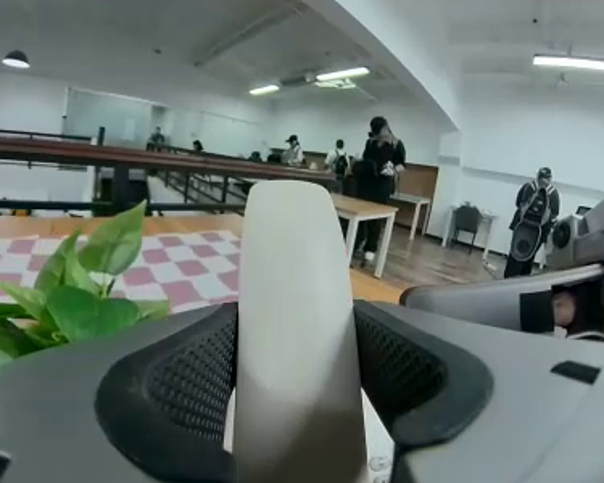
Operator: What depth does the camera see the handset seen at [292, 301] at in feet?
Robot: 0.3
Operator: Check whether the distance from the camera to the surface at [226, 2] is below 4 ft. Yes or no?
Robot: no
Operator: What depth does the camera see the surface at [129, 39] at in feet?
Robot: 10.2
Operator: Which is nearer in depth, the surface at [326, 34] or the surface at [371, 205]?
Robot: surface at [371, 205]
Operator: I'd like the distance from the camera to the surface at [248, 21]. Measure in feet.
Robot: 9.5
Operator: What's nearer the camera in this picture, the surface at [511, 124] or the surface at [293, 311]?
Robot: surface at [293, 311]
